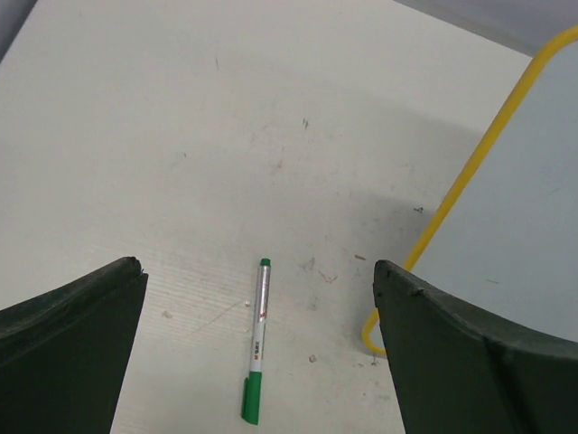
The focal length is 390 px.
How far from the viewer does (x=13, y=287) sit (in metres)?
0.311

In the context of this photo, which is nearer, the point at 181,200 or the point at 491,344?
the point at 491,344

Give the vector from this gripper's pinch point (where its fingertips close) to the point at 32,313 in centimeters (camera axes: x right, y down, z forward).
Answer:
(-4.6, 0.3, -6.3)

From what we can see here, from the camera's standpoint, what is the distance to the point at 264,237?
0.380m

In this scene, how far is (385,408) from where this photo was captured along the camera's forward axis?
361mm

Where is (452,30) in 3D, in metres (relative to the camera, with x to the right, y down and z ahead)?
(0.218, -0.248, 0.531)

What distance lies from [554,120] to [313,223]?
8.60 inches

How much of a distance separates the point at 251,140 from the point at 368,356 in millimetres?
243

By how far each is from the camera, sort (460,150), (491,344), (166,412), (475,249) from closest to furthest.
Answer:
(491,344), (475,249), (166,412), (460,150)

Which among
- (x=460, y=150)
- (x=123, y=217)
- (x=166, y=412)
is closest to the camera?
(x=166, y=412)

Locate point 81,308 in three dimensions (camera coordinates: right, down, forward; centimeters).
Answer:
(-5.4, 2.4, 9.8)

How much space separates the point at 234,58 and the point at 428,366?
40.6 cm

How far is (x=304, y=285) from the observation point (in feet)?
1.233

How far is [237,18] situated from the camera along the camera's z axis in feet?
1.468

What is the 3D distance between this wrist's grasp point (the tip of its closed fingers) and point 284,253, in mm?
232

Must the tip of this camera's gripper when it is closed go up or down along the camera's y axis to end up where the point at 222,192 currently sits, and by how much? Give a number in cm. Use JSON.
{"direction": "up", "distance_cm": 4.3}

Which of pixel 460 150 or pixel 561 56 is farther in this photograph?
pixel 460 150

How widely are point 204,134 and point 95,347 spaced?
316 mm

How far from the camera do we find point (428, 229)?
28.0 cm

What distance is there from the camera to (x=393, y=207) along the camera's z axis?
1.399ft

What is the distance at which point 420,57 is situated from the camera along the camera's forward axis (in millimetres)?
501

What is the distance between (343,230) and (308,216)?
0.129 feet

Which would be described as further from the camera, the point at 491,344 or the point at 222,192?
the point at 222,192

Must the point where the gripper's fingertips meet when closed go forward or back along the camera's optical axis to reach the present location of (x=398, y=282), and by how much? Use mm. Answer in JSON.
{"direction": "back", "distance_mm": 27}

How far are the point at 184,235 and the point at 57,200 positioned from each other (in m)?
0.117

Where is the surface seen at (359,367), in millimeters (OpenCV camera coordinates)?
(66, 141, 366)

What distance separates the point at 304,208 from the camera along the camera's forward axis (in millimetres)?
400
